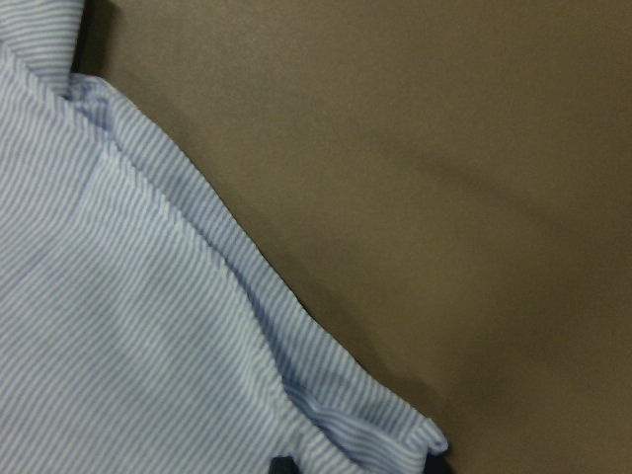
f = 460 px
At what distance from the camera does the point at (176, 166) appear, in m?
Depth: 0.164 m.
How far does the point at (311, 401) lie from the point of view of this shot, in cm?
14.6 cm from the camera.
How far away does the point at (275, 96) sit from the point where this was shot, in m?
It's about 0.163 m away.
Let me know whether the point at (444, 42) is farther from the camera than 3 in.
yes
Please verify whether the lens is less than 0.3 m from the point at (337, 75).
yes
